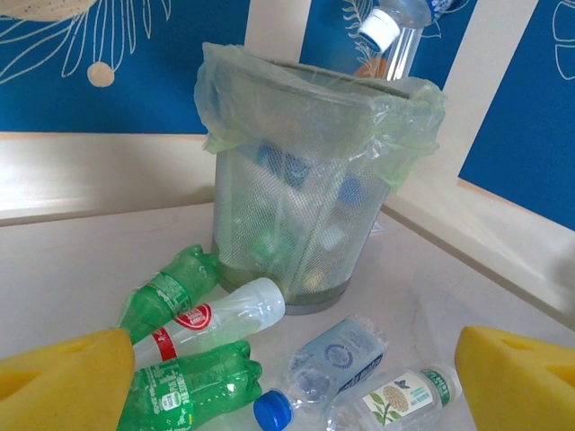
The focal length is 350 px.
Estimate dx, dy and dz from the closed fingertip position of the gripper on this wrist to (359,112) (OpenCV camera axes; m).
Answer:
(0.060, -0.123, 0.209)

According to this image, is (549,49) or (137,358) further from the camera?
(549,49)

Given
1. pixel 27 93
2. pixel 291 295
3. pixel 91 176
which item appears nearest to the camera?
pixel 291 295

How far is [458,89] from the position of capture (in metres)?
0.732

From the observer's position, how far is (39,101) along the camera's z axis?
19.09 inches

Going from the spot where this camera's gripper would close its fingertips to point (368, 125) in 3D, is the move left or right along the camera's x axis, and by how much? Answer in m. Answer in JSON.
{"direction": "right", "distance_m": 0.069}

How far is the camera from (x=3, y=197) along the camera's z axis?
0.512m

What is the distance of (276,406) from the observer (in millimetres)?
298

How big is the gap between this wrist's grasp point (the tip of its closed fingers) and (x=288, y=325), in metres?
0.361

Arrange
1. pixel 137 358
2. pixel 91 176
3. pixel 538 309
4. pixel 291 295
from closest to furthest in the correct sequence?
pixel 137 358, pixel 291 295, pixel 91 176, pixel 538 309

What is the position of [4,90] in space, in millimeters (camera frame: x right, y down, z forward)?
(-371, -163, 457)

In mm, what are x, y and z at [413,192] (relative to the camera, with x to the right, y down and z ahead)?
(301, -54, 844)

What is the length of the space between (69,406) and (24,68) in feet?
1.784

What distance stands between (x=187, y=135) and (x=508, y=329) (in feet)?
2.005

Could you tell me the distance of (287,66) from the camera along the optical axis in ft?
1.689

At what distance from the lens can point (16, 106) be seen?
0.473m

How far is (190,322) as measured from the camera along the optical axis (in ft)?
1.133

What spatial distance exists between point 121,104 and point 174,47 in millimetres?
122

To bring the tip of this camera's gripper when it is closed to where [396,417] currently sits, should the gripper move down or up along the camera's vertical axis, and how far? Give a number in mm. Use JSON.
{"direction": "down", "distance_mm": 133}

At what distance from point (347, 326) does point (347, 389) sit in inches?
2.99

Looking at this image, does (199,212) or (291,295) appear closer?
(291,295)

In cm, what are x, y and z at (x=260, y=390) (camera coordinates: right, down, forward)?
(-2.6, 16.0, 32.1)

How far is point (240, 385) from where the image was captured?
1.000ft

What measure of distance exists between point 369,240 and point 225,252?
346 mm

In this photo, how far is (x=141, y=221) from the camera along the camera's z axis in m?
0.584

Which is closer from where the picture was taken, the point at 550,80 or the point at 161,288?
the point at 161,288

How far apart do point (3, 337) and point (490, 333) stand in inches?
17.13
